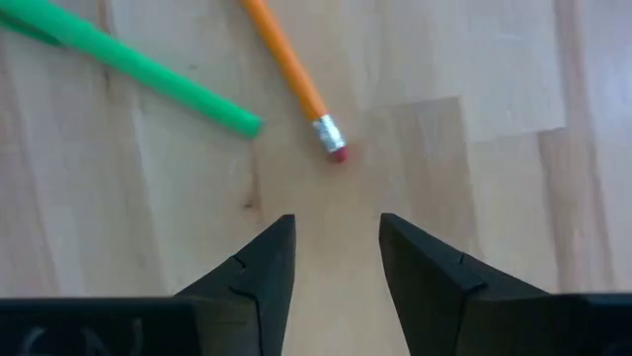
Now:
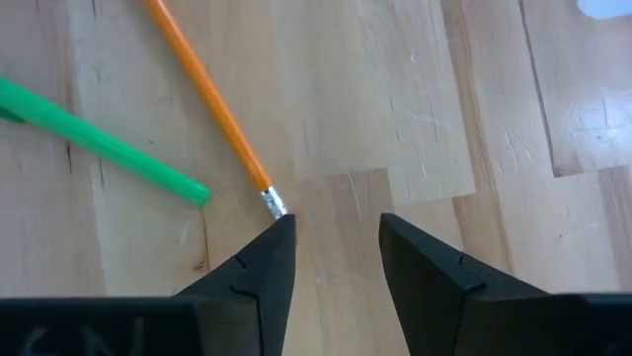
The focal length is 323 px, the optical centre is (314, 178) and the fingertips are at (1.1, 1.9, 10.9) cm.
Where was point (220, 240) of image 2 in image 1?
[270, 176]
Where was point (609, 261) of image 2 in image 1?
out of view
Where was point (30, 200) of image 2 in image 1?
[72, 131]
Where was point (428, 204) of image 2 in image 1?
[507, 139]
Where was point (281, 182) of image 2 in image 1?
[339, 111]
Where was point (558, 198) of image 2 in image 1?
out of view
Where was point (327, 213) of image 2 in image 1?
[390, 147]
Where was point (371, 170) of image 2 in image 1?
[442, 99]
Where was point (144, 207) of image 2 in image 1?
[190, 139]
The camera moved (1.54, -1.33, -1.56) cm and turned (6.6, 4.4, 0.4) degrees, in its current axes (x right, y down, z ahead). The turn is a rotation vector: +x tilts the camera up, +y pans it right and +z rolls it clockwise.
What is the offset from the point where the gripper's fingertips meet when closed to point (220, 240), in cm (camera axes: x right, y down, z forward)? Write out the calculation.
In image 1: (270, 176)
Lens distortion: small
Without the rotation = (270, 176) rotated by (-6.6, -4.4, -0.4) degrees = (244, 214)
Parallax in y = 214 − 240 = -26 px
Pixels from centre = 214 − 178 = 36 px
Depth = (focal length × move down − pixels from centre × move ahead) / parallax = (323 × (-1.33) − 36 × (-1.56)) / (-26) = (-429.59 − (-56.16)) / (-26) = -373.43 / (-26) = 14.4 cm
Right of the camera = (x − centre x) × depth / focal length = (220 − 314) × 14.4 / 323 = -4.2 cm
Down from the camera = (y − centre y) × depth / focal length = (240 − 178) × 14.4 / 323 = 2.8 cm
Offset = (right, down, depth) − fingertips = (-4.2, 2.8, 14.4) − (1.1, 1.9, 10.9) = (-5.3, 0.9, 3.5) cm
If I closed now, would that point be between the fingertips? no
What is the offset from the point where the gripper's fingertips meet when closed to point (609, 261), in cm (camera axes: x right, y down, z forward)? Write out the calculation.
In image 1: out of view, so can't triangulate
Estimated depth ≈ 16.6 cm
Right of the camera ≈ 15.4 cm
Down from the camera ≈ 4.4 cm
Offset = (right, down, depth) − fingertips = (15.4, 4.4, 16.6) − (1.1, 1.9, 10.9) = (14.3, 2.5, 5.7) cm
If I closed now, would that point be between the fingertips? no
